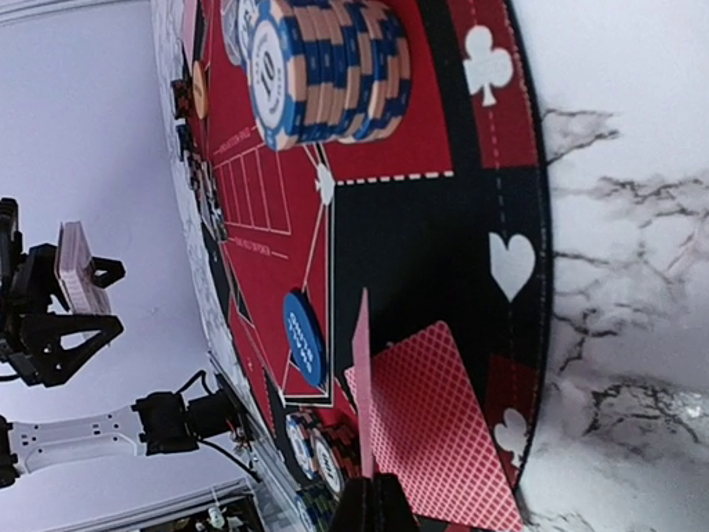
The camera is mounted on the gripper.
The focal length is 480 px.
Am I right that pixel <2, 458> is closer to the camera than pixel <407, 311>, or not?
nope
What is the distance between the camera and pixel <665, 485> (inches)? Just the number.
2.7
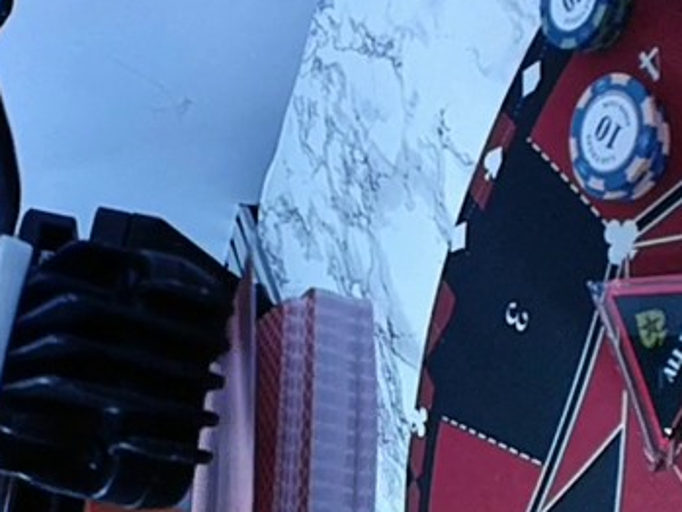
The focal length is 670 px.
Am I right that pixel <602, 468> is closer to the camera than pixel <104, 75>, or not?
yep
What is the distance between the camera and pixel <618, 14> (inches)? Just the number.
8.7
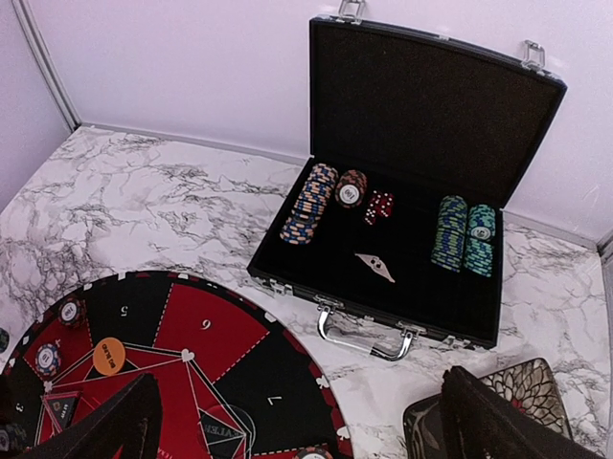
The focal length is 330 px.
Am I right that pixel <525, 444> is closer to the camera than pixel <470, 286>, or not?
yep
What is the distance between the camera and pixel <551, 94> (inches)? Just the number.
10.8
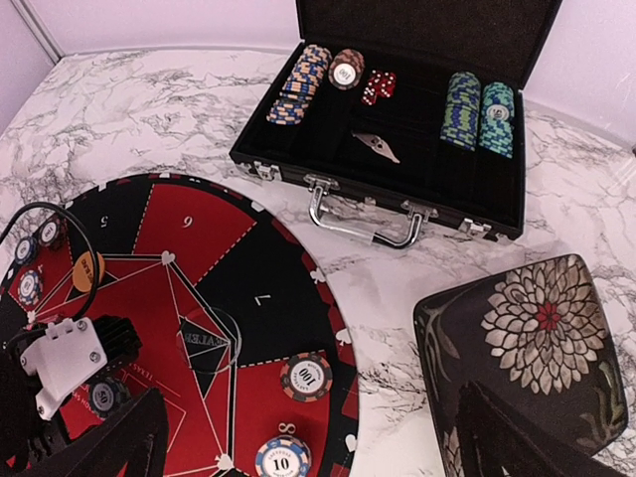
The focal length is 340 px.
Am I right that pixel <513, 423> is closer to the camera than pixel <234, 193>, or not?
yep
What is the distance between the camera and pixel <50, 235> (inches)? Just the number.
13.3
